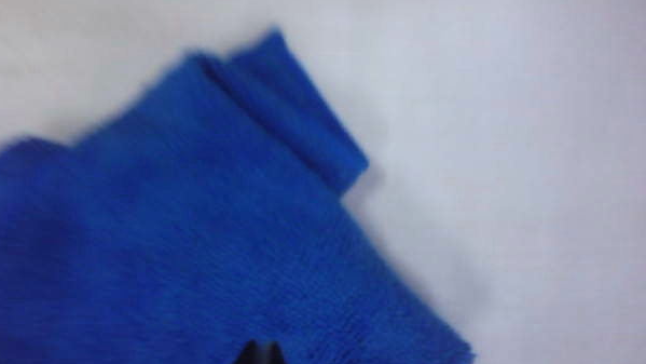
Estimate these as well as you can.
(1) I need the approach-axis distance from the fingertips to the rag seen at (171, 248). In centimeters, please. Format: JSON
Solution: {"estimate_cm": 5.2}
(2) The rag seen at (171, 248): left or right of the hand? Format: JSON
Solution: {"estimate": "left"}
